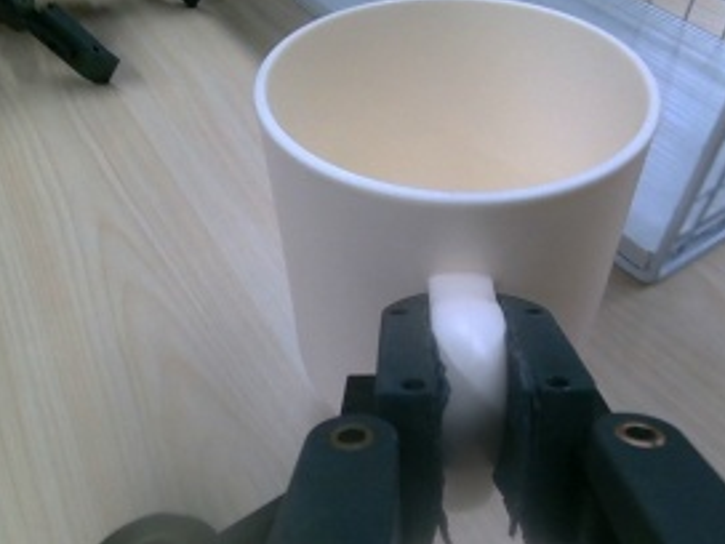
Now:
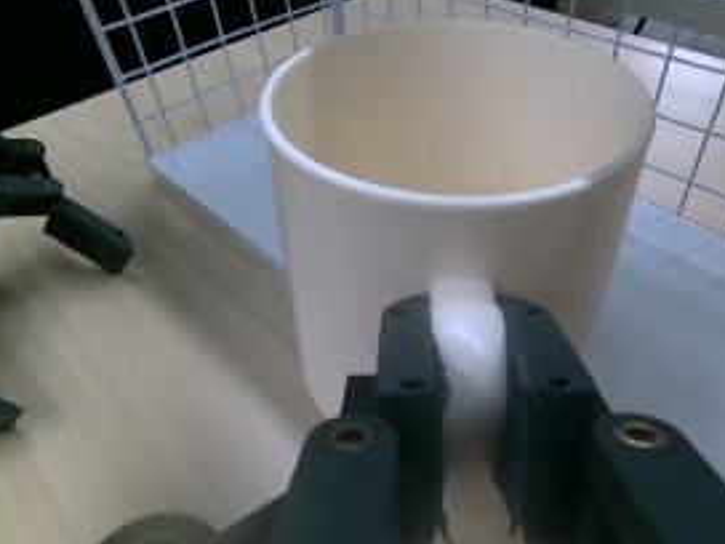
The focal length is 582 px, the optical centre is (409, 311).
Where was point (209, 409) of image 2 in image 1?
[250, 87]
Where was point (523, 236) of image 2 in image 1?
moved
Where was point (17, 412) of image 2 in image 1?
[114, 61]
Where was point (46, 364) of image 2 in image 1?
[135, 52]
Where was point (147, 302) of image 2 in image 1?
[213, 26]
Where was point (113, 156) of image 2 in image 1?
out of view
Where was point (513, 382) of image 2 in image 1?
on the gripper
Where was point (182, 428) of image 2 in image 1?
[229, 95]
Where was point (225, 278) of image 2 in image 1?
[275, 18]
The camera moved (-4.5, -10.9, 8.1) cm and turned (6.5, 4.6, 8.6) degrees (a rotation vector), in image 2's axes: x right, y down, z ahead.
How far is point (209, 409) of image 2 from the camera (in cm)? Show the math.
Match in image 1: (250, 87)
Lens distortion: small
Without the rotation = (250, 87) rotated by (-6.5, -4.6, -8.6) degrees = (178, 184)
Disparity in y = 184 - 409 = -225 px
Pixels from centre = 184 - 311 = -127 px
Depth = (focal length * move down - pixels from centre * move ahead) / disparity = (582 * (-10.9) - (-127) * 8.1) / (-225) = (-6343.8 - (-1028.7)) / (-225) = -5315.1 / (-225) = 23.6 cm
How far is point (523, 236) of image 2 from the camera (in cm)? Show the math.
Match in image 1: it moved, so can't triangulate
Depth: about 10.0 cm
